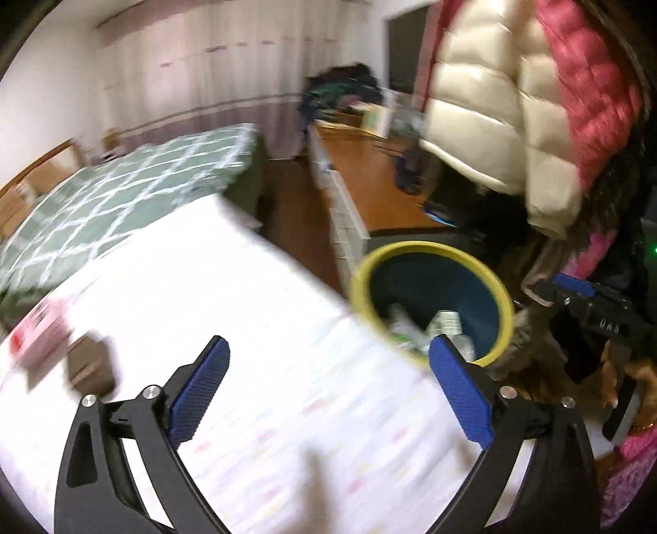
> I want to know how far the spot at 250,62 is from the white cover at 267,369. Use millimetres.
2885 mm
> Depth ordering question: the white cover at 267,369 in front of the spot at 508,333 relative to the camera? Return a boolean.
true
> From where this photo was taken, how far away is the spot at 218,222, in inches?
12.5 in
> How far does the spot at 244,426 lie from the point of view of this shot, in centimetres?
15.4 cm
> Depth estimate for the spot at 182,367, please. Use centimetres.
7.9 cm
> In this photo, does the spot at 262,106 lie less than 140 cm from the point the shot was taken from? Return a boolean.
false
